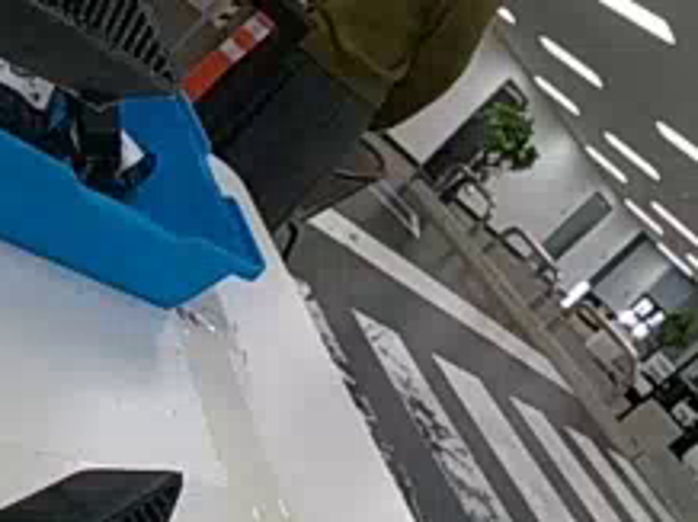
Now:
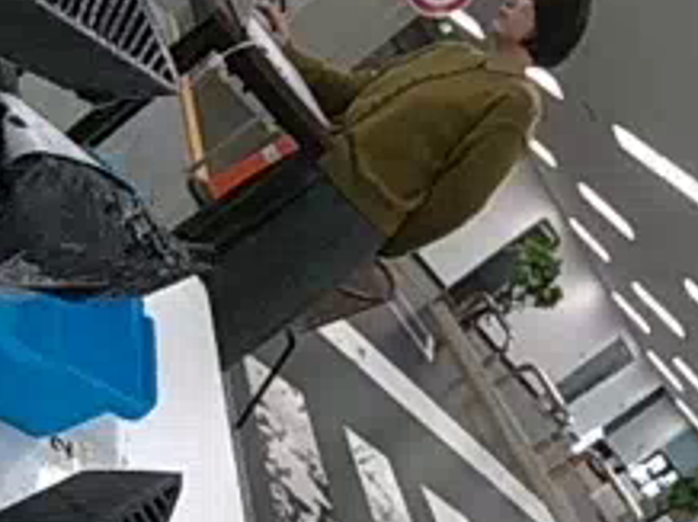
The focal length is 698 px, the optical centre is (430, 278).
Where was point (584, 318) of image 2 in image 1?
[560, 176]
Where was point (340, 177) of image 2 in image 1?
[323, 55]
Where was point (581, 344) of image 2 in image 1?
[560, 202]
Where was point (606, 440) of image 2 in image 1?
[593, 291]
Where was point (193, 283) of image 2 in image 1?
[230, 172]
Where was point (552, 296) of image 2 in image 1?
[527, 157]
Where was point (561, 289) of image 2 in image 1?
[536, 149]
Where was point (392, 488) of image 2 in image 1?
[406, 359]
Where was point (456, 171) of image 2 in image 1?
[438, 34]
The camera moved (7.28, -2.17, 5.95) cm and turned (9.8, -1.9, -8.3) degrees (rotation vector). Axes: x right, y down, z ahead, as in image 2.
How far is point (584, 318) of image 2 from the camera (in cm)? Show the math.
Match in image 1: (560, 176)
Lens distortion: small
Corrected for the turn = (560, 176) rotated by (-9.8, 1.9, 8.3) degrees = (588, 317)
Shift in x = 588 - 584 = 4 px, too small to triangulate
Depth by eye ≈ 744.4 cm
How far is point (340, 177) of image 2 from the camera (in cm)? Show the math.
Match in image 1: (323, 55)
Lens distortion: small
Corrected for the turn = (323, 55) rotated by (-9.8, 1.9, 8.3) degrees = (374, 170)
Shift in x = 374 - 340 = 34 px
Pixels from centre = 374 - 430 = -56 px
Depth = (focal length · move right - pixels from centre · move ahead) / shift = (698 · 7.28 - (-56) · 5.95) / 34 = (5081.44 - (-333.2)) / 34 = 5414.64 / 34 = 159.3 cm
